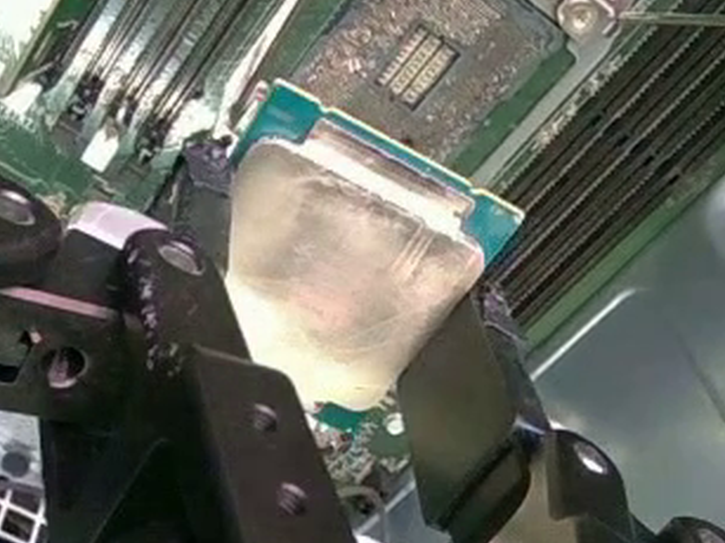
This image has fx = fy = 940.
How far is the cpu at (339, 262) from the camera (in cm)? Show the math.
Real size ≈ 4.0 cm
Endpoints: (229, 198), (441, 322)
Apparent size = √((441 - 229)² + (322 - 198)²) = 246 px
Depth = focal length × real size / apparent size = 940 × 4.0 / 246 = 15.3 cm
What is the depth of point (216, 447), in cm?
8.0
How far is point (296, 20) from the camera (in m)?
0.24
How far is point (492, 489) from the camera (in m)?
0.12
